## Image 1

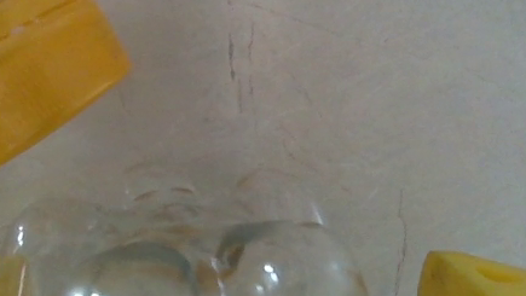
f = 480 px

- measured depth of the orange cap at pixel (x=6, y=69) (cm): 6.1
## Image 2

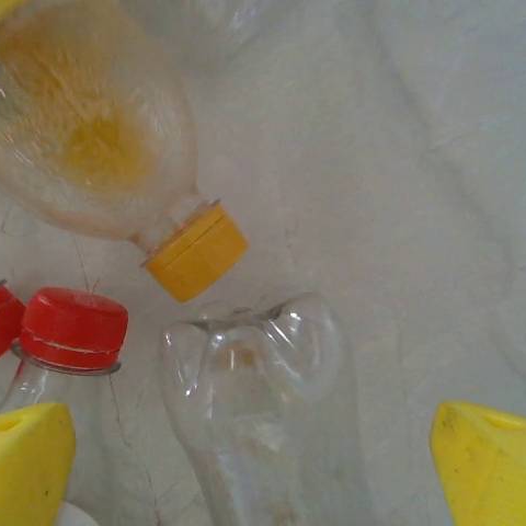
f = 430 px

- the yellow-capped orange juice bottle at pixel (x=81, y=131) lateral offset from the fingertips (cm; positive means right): -4.5
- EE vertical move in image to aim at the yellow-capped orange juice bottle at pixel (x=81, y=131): up
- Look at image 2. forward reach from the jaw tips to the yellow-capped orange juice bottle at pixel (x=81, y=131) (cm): 4.8
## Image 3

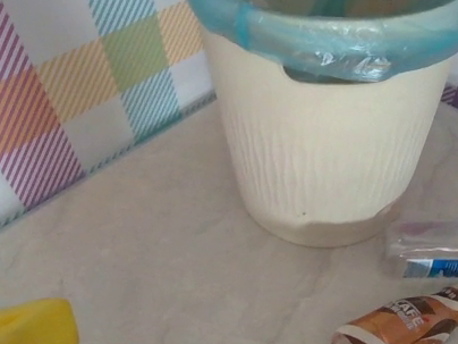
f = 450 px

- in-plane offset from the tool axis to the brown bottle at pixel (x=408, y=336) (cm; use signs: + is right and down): [11.0, 24.2]
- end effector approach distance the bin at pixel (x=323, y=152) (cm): 29.3
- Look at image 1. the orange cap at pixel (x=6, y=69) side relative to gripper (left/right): left
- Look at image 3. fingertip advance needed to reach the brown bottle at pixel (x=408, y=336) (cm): 21.0
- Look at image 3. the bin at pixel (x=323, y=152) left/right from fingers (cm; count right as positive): 3.7
